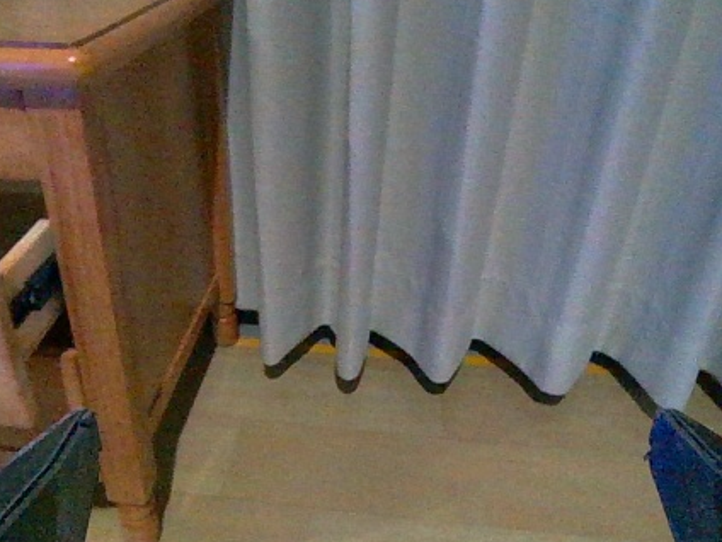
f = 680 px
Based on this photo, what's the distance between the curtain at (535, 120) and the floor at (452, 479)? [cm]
I'd say 42.6 cm.
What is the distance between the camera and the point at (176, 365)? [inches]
Close to 27.1 in.
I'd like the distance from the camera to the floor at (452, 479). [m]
Roughly 0.811 m.
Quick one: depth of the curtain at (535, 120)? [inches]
I'd say 30.3 in.
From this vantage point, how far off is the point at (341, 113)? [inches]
Roughly 31.1 in from the viewpoint.
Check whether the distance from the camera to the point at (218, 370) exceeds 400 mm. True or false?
true
